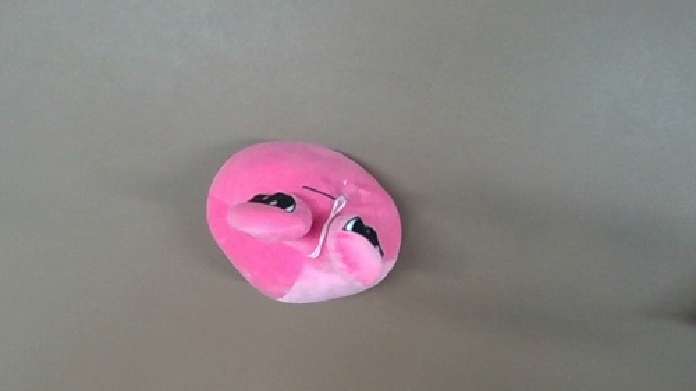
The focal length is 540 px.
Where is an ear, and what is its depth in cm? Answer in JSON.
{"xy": [272, 217], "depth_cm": 39.7}
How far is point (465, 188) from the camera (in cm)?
55.3
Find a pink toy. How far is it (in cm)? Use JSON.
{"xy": [302, 220], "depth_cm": 40.3}
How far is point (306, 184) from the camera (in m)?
0.46
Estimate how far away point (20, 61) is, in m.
0.56
